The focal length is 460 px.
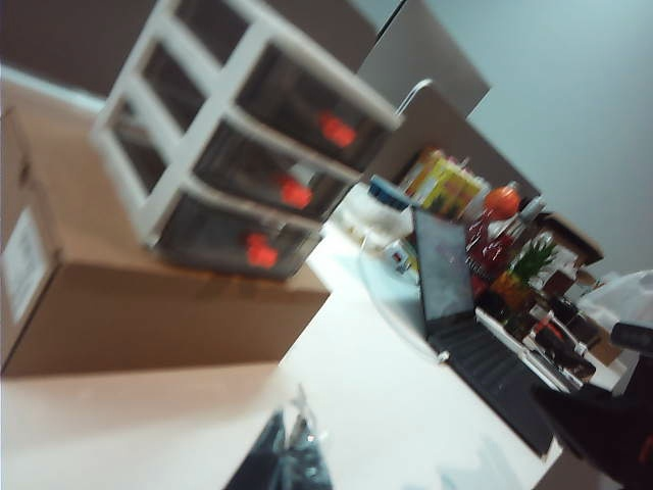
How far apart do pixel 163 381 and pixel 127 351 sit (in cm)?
4.1

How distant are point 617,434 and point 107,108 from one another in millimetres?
468

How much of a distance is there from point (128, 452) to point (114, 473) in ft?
0.054

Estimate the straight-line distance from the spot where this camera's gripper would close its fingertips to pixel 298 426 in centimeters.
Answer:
32.3

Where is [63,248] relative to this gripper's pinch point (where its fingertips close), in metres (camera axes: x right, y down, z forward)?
(-0.139, -0.037, 0.160)

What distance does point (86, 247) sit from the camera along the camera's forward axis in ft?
0.872

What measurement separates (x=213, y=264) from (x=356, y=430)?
225 mm

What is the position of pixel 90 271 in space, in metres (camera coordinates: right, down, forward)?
(-0.138, 0.014, 0.262)

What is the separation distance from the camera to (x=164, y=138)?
328mm

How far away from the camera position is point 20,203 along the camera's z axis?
29.9 centimetres

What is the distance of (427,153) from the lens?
1270mm

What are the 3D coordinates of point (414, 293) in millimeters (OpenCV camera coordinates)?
(162, 96, 943)

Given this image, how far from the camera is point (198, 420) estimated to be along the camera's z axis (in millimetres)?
339

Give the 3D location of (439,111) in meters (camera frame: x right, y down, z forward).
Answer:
(0.272, -0.352, 1.215)

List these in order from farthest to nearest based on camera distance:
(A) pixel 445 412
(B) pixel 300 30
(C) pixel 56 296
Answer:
(B) pixel 300 30 > (A) pixel 445 412 > (C) pixel 56 296

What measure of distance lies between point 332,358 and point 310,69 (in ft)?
1.106

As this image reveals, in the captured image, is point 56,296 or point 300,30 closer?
point 56,296

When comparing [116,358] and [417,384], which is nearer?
[116,358]

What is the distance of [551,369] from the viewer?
1054 millimetres

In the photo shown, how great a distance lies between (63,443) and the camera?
0.265 metres

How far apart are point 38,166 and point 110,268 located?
92 mm

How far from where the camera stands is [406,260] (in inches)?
38.59

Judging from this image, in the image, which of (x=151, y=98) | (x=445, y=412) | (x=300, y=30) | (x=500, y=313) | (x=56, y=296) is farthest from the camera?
(x=500, y=313)

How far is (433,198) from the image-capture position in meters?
1.207

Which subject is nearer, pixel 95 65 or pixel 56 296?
pixel 56 296

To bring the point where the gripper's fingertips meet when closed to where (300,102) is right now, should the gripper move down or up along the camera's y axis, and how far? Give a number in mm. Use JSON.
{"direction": "up", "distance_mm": 133}

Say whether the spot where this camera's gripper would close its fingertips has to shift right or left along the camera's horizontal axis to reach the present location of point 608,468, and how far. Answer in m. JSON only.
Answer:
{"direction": "right", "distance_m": 0.214}
